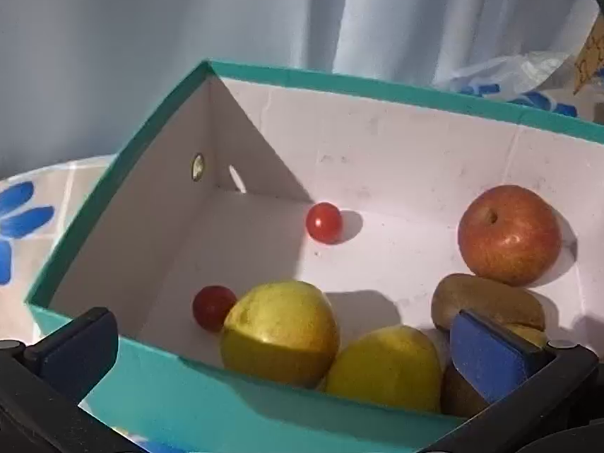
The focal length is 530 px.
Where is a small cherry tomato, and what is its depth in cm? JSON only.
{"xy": [211, 303], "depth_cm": 29.6}
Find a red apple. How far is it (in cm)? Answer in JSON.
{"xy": [510, 239], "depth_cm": 29.5}
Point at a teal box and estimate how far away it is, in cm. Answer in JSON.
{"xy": [208, 194], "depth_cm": 38.8}
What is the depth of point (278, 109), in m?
0.343
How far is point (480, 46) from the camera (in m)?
0.519
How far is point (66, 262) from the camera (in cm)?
21.5
